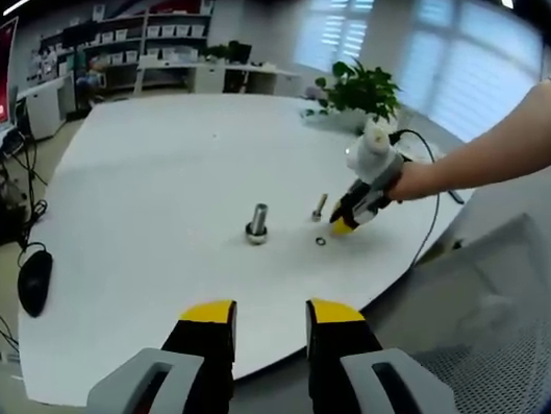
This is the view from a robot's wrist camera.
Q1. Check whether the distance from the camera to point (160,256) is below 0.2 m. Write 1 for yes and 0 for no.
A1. 0

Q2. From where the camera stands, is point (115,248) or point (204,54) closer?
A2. point (115,248)

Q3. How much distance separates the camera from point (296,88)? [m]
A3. 3.55

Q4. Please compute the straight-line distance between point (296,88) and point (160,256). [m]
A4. 3.96

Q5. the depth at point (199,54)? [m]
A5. 2.87

